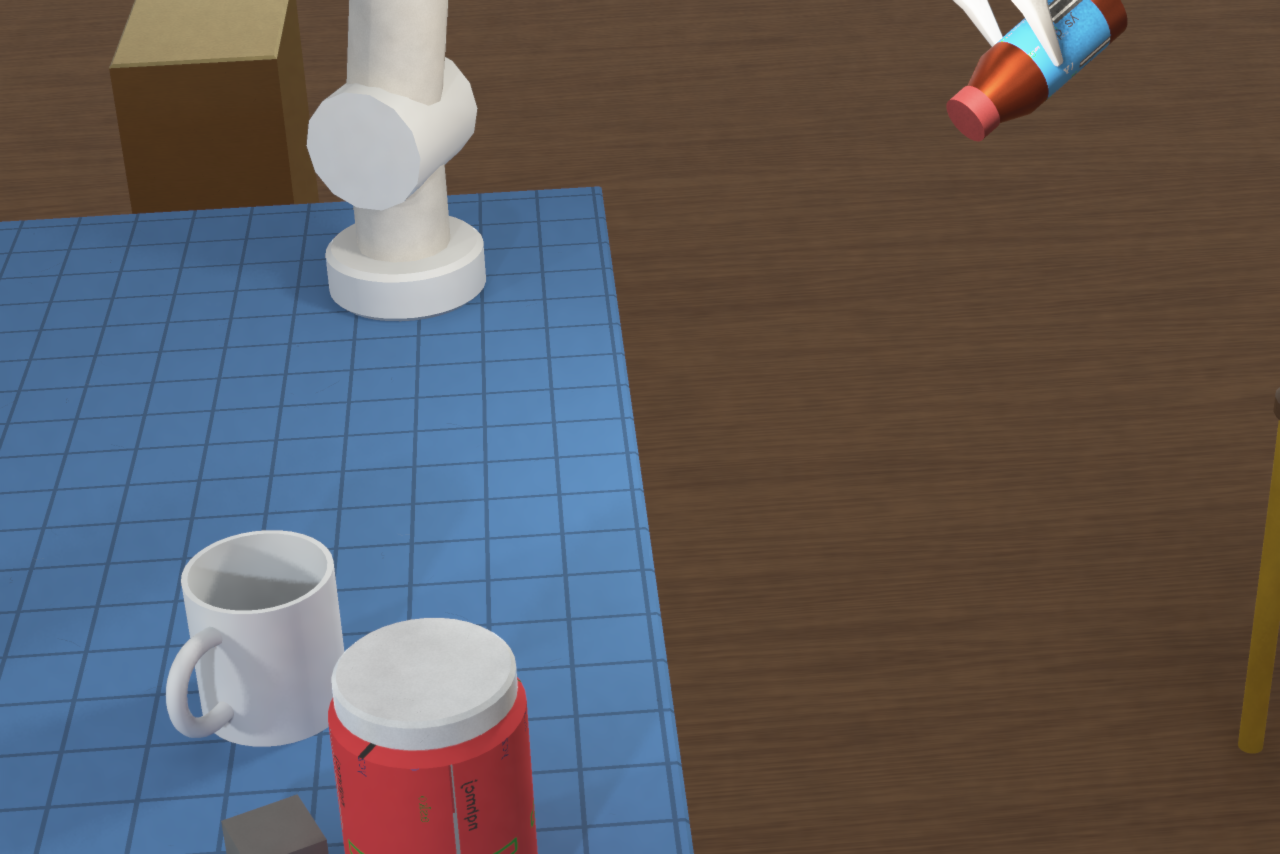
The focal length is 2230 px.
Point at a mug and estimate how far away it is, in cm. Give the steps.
Position in the image: (262, 650)
Opposite edges: (244, 744), (274, 530)
Apparent size = √((274 - 244)² + (744 - 530)²) = 216 px
Physical size ≈ 10.8 cm
Distance = focal length × physical size / apparent size = 2230 × 10.8 / 216 = 111.5 cm
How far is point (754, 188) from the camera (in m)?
3.985
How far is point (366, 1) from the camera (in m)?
1.410
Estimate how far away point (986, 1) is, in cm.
130.8
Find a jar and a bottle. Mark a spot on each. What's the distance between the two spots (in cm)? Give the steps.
Jar: at (432, 742), depth ≈ 91.0 cm
Bottle: at (1031, 68), depth ≈ 128.0 cm
Difference across the image ≈ 45.5 cm
Depth difference = 128.0 - 91.0 = 37.0 cm
Straight-line distance = √(difference across the image² + depth difference²) = √(45.5² + 37.0²) = 58.6 cm
